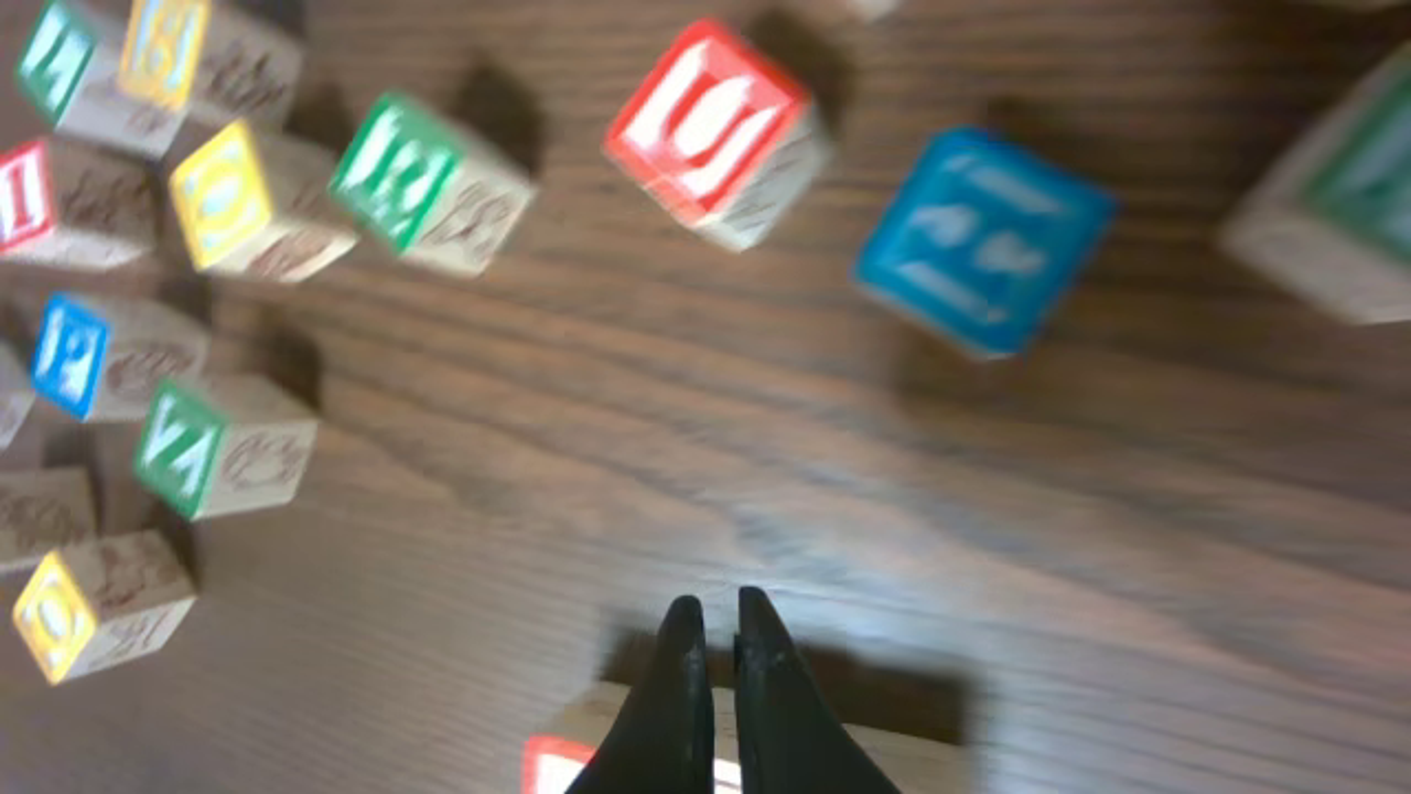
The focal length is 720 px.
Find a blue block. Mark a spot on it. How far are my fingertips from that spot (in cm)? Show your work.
Where the fingertips would meet: pixel (697, 656), depth ≈ 9.5 cm
Blue block: pixel (993, 228), depth ≈ 12.0 cm
Ahead = object depth − fingertip depth = 12.0 − 9.5 = 2.5 cm
Right of the fingertips ≈ 5.0 cm
Down from the fingertips ≈ -6.3 cm
Straight-line distance = √(ahead² + right² + down²) = √(2.5² + 5.0² + (-6.3)²) = 8.4 cm
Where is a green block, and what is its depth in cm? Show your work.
Pixel: (404, 155)
Edge pixels: (365, 222), (430, 114)
Size in pixels = √((430 − 365)² + (222 − 114)²) = 126 px
True size ≈ 3.0 cm
Depth = focal length × true size ÷ size in pixels = 720 × 3.0 ÷ 126 = 17.1 cm
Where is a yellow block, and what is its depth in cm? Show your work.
Pixel: (223, 206)
Edge pixels: (204, 146), (238, 246)
Size in pixels = √((238 − 204)² + (246 − 146)²) = 106 px
True size ≈ 2.9 cm
Depth = focal length × true size ÷ size in pixels = 720 × 2.9 ÷ 106 = 19.7 cm
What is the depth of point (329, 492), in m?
0.214
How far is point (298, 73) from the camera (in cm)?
21.6
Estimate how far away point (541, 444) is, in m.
0.188
